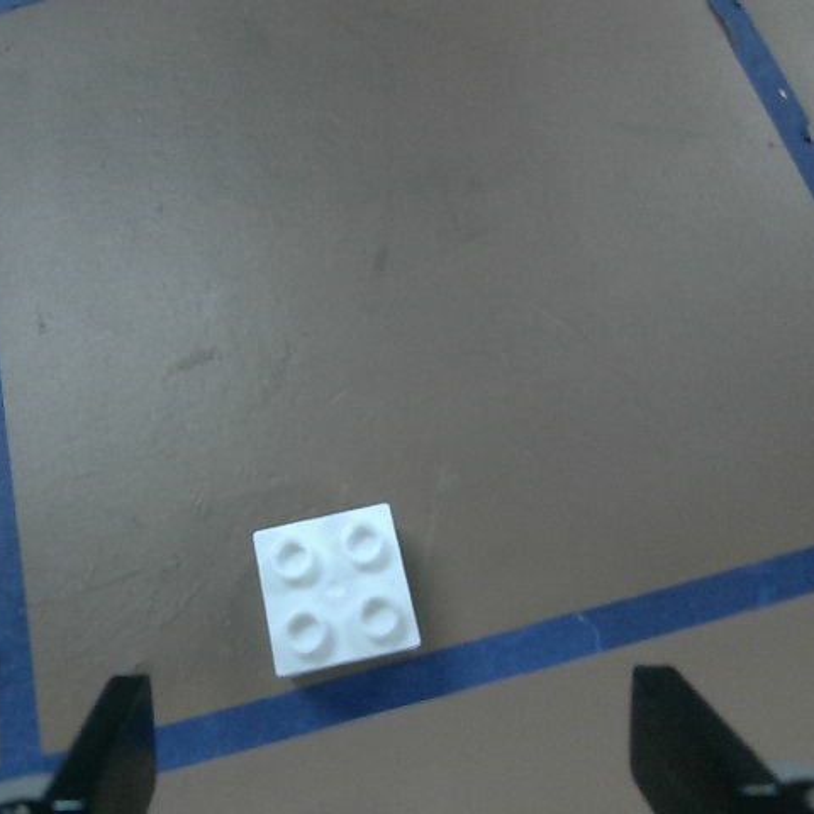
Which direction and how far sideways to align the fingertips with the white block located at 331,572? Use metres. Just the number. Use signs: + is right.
-0.011

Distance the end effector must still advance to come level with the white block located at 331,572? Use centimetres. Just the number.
1.3

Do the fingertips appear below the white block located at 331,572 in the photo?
yes

